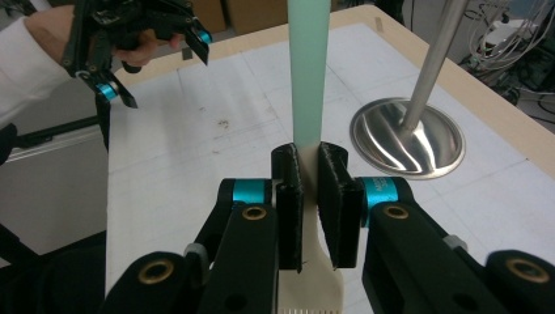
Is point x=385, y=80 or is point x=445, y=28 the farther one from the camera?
Point x=385, y=80.
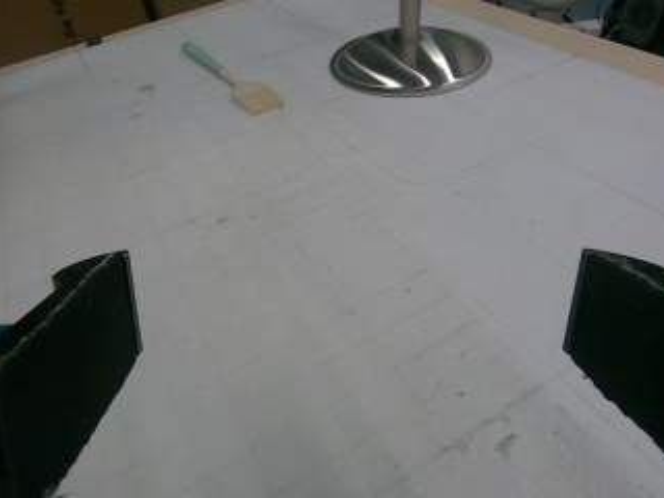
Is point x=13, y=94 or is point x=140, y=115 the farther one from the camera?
Point x=13, y=94.
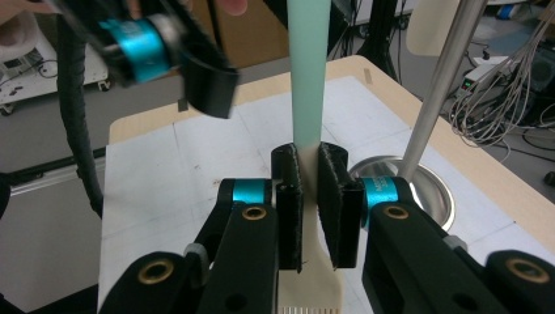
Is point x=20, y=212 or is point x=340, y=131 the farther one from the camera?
Point x=20, y=212.
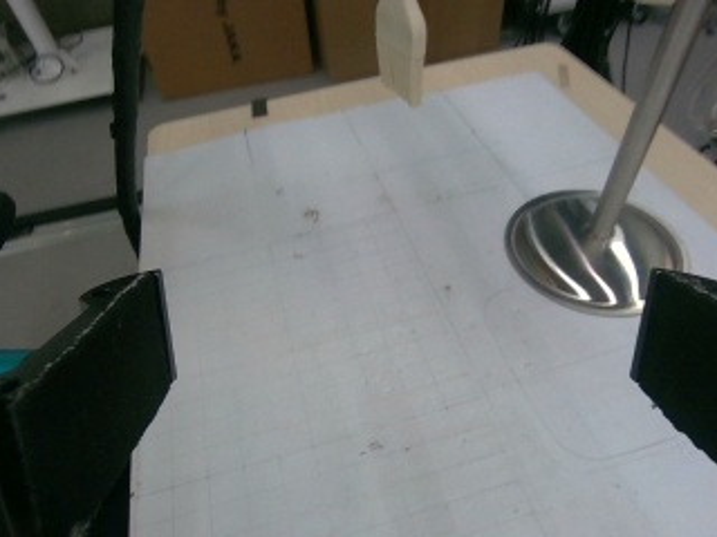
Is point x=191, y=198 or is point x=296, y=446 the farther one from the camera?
Point x=191, y=198.
